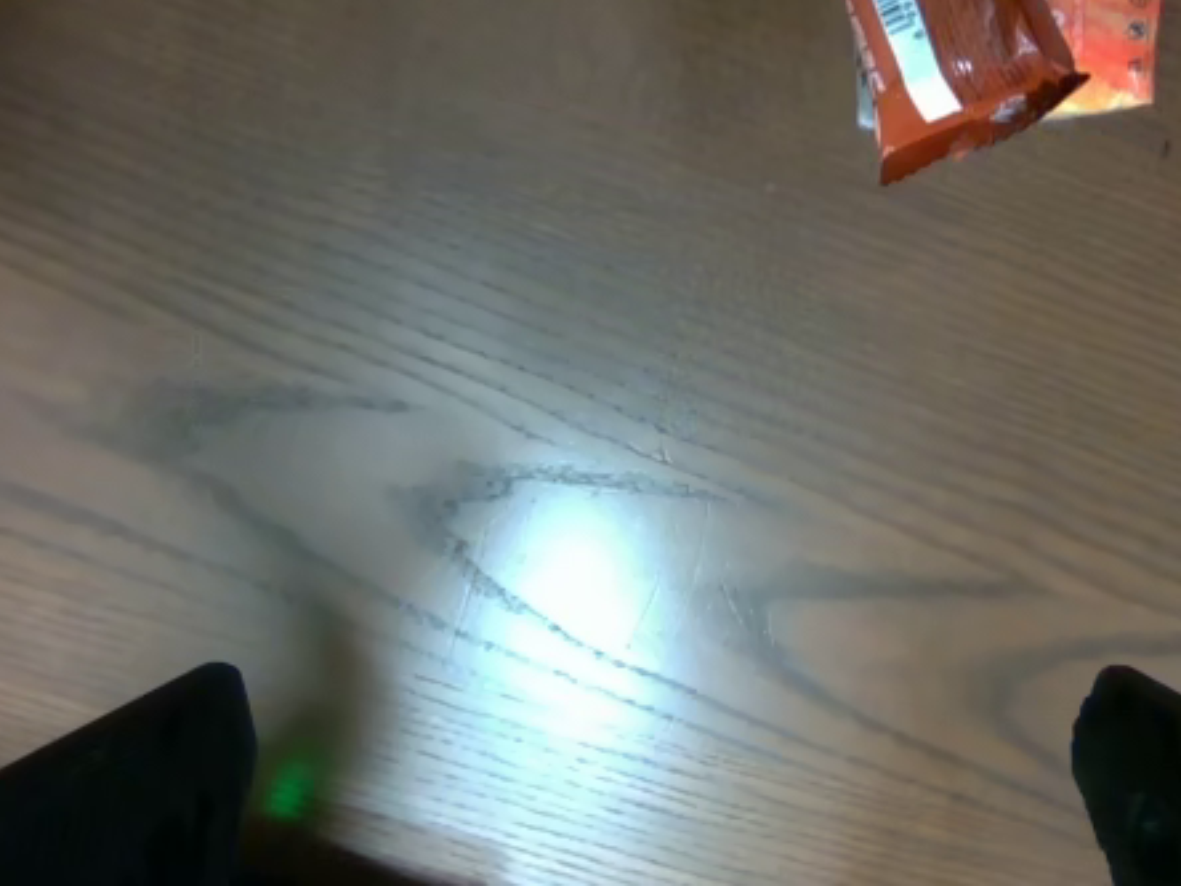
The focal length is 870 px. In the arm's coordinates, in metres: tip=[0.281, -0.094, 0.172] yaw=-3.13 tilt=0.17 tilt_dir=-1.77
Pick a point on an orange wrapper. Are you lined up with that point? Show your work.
Orange wrapper: pixel (990, 35)
Where the gripper would land: (637, 348)
Gap right in the image: about 0.080 m
Gap up in the image: about 0.087 m
Image right, in the arm's axes = (cos(yaw), sin(yaw)) = (cos(-3.13), sin(-3.13)) = (-1.000, -0.012)
Image up, in the arm's axes = (-sin(yaw), cos(yaw)) = (0.012, -1.000)
Move = gap right * image right + gap up * image up = 0.080 * (-1.000, -0.012) + 0.087 * (0.012, -1.000) = (-0.079, -0.088) m
Target = tip + move = (0.281, -0.094) + (-0.079, -0.088) = (0.202, -0.182) m
Distance to move = sqrt((-0.079)^2 + (-0.088)^2) = 0.118 m
Lined up (within 0.02 m)? 0.118 >= 0.02, so no
